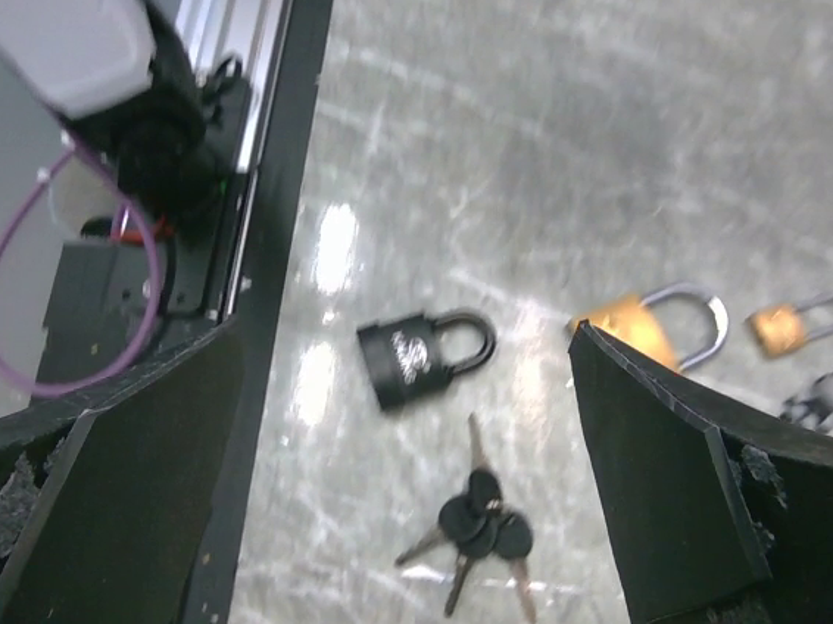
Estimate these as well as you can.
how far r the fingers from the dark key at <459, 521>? 24.6 cm
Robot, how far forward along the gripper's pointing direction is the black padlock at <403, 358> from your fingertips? 11.1 cm
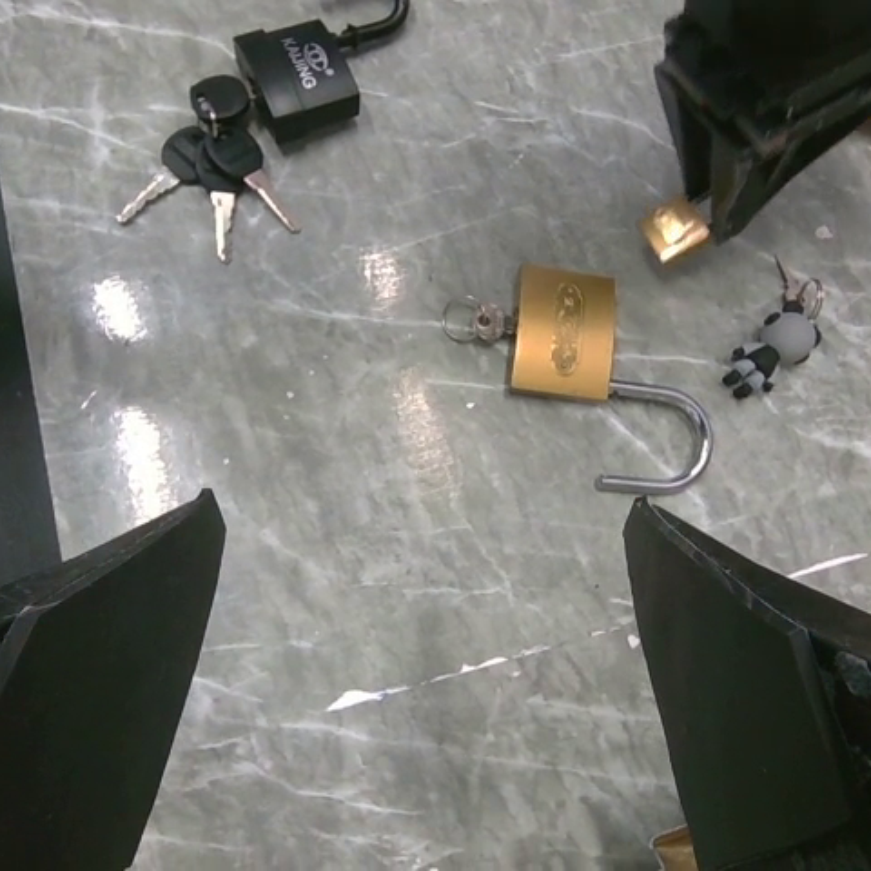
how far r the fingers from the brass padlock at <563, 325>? 23.2 cm
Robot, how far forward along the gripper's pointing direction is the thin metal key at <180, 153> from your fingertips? 25.7 cm
